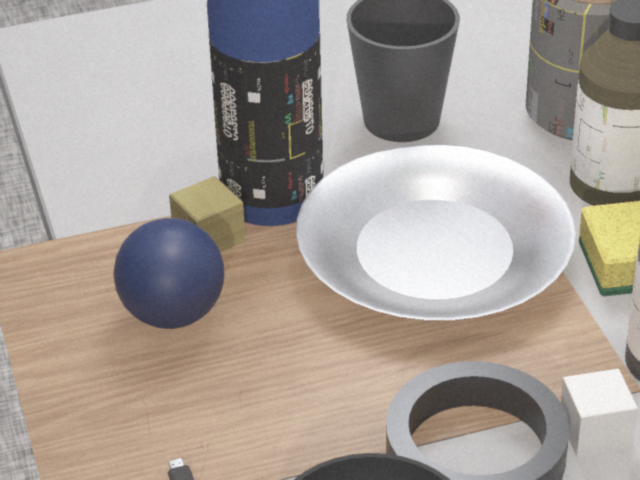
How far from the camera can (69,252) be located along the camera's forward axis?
1.107 meters

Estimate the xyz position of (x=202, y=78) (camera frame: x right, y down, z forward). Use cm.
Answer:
(-8.6, -11.8, 126.1)

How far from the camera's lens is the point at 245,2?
1.027 m

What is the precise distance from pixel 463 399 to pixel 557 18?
0.288m

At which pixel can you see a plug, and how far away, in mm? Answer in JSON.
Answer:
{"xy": [179, 470], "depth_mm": 950}

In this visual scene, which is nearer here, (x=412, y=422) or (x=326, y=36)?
(x=412, y=422)

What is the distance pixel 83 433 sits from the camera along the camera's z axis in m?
0.982

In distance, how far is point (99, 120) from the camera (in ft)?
4.010

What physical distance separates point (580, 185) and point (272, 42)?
239 millimetres

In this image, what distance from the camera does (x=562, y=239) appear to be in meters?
1.078

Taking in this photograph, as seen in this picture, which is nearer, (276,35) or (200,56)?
(276,35)

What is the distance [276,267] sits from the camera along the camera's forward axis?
1092 millimetres

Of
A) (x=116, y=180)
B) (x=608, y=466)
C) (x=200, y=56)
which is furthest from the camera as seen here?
(x=200, y=56)

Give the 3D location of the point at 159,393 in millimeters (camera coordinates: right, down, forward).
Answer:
(-94, 90, 1006)

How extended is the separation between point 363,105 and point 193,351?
25.0cm

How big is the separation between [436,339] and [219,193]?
17.2 cm

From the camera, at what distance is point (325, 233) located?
1.096 meters

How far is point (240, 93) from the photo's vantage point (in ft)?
3.482

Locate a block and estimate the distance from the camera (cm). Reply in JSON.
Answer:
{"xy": [599, 413], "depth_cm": 94.2}
